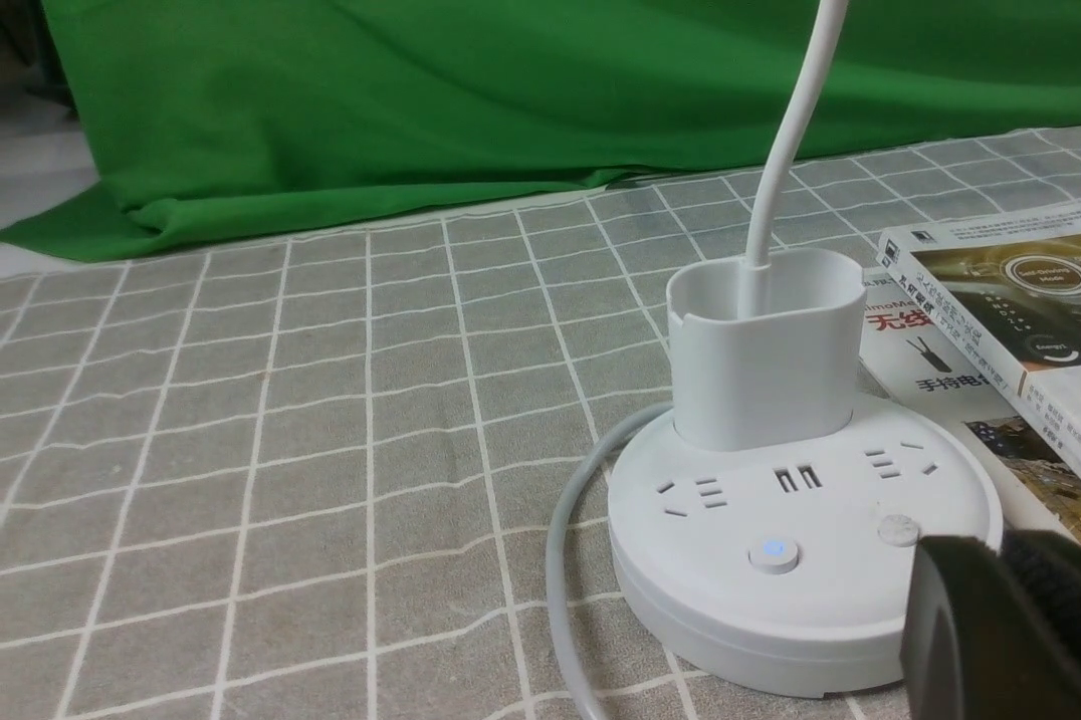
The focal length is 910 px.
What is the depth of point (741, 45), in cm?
60.2
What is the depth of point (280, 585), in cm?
32.1
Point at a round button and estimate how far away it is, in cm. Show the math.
Position in the image: (775, 553)
Edge pixels: (748, 555), (798, 555)
Size in pixels = 798 − 748 = 50 px
True size ≈ 1.5 cm
Distance = focal length × true size / size in pixels = 910 × 1.5 / 50 = 27.3 cm
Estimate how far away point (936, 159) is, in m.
0.614
